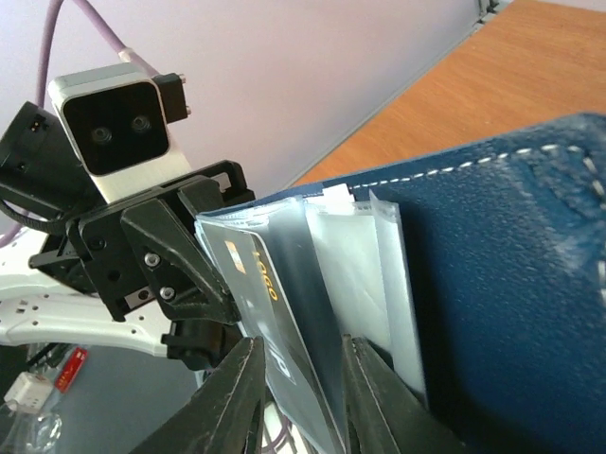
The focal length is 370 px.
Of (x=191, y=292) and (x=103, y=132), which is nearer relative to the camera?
(x=103, y=132)

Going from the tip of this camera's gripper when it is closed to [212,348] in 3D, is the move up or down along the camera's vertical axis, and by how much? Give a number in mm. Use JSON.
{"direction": "down", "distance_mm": 126}

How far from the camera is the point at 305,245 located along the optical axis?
0.095 meters

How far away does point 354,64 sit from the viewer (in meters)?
0.717

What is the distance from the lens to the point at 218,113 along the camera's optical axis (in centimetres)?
66.8

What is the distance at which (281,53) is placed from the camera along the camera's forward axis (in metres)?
0.649

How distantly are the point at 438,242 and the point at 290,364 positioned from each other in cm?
7.1

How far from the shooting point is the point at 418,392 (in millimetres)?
74

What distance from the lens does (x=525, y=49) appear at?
613 millimetres

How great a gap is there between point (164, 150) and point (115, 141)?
0.025 metres

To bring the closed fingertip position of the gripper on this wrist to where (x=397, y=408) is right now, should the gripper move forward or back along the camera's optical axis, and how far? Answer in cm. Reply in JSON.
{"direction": "back", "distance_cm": 3.6}

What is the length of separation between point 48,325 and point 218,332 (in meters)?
0.197

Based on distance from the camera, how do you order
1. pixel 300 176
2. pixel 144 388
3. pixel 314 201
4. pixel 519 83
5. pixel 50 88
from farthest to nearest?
pixel 300 176 > pixel 144 388 > pixel 519 83 > pixel 50 88 > pixel 314 201

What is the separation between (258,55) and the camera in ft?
2.083

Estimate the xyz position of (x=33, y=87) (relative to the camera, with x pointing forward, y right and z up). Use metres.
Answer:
(0.533, -0.387, 0.199)

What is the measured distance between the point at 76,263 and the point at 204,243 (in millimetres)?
209

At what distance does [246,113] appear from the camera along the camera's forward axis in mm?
689

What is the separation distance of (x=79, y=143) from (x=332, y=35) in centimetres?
60.4

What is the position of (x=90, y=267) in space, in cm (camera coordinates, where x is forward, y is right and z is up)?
(18.9, -10.8, -2.2)

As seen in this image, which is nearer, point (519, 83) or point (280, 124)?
point (519, 83)

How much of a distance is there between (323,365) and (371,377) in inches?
1.33

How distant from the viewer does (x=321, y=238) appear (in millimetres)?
90

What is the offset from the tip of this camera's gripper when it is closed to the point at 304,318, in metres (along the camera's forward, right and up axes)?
(0.003, 0.000, 0.009)

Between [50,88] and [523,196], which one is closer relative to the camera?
[523,196]

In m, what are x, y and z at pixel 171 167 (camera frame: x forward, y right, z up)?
(0.206, -0.071, 0.031)

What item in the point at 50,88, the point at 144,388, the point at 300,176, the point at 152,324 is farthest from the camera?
the point at 300,176

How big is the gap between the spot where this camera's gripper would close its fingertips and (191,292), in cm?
11.3
